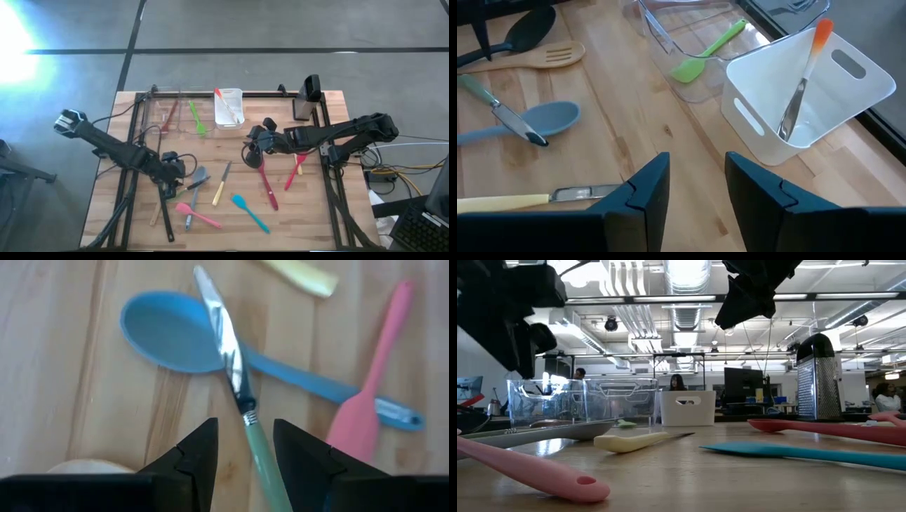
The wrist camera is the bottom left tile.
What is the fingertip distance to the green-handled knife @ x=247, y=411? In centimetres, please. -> Roughly 6.3 cm
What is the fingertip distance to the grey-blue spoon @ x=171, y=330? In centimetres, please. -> Roughly 10.1 cm
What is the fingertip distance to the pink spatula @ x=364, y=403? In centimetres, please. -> Roughly 12.6 cm
